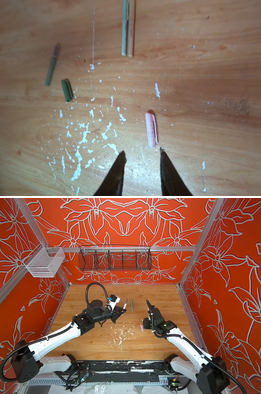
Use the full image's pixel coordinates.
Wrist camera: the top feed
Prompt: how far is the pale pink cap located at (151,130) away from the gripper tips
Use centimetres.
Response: Distance is 10.8 cm.

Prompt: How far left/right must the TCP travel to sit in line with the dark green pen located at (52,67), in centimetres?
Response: Close to 25.2 cm left.

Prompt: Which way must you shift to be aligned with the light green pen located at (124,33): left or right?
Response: For the light green pen located at (124,33), it's left.

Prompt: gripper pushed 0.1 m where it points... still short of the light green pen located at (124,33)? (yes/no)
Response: yes

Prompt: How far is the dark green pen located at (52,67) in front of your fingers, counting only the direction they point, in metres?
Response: Something like 0.252 m.

